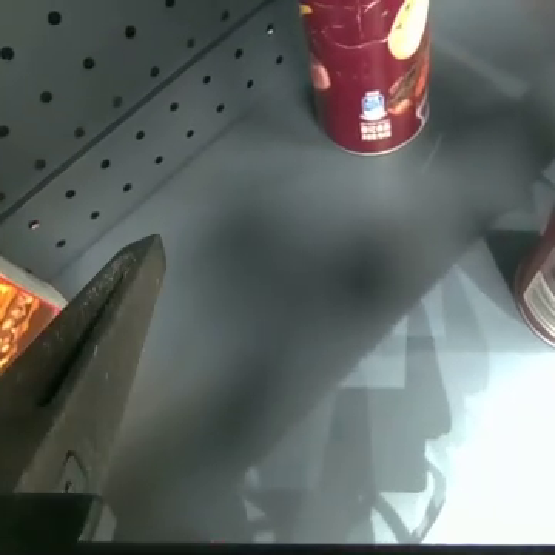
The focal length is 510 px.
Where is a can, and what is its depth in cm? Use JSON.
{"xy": [367, 33], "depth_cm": 21.4}
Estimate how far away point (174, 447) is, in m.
0.248
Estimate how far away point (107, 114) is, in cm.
25.2
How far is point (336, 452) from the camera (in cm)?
23.7
